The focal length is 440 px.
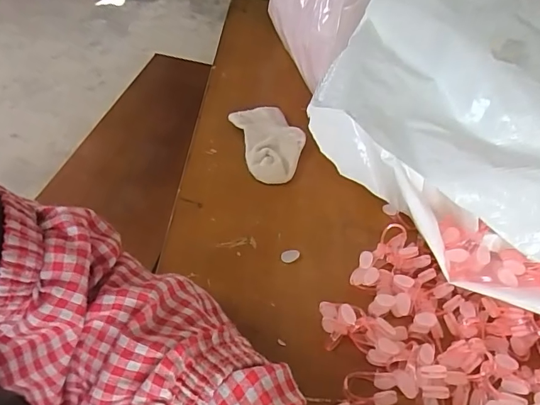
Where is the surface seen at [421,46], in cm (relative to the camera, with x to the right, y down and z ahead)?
(10.4, -10.7, 30.0)

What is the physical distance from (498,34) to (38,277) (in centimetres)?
32.0

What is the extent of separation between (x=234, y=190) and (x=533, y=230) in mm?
256

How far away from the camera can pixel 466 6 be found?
0.967ft

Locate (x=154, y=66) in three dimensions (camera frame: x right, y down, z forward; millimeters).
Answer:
(-271, -321, 1033)

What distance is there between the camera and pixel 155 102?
92.3 centimetres

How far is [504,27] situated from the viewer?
293 mm

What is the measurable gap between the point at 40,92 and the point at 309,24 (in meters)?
1.462

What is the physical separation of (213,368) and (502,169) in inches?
8.47

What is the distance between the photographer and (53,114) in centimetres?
160.9

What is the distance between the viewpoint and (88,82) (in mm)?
1640

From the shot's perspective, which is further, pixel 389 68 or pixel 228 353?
pixel 389 68

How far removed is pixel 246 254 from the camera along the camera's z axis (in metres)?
0.386

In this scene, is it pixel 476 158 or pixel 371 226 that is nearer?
pixel 476 158

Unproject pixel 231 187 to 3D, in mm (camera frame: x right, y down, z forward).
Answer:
(-39, -15, 434)

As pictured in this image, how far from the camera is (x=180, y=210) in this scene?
415 millimetres

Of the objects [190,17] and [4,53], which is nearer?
[4,53]

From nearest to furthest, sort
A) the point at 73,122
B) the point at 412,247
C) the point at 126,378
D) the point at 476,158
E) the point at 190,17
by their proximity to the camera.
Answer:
1. the point at 126,378
2. the point at 476,158
3. the point at 412,247
4. the point at 73,122
5. the point at 190,17

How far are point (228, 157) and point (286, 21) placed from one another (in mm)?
217

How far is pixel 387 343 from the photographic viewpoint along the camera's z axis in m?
0.319

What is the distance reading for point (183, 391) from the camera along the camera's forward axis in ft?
0.731

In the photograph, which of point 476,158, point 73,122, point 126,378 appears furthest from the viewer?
point 73,122

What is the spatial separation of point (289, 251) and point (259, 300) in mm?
54
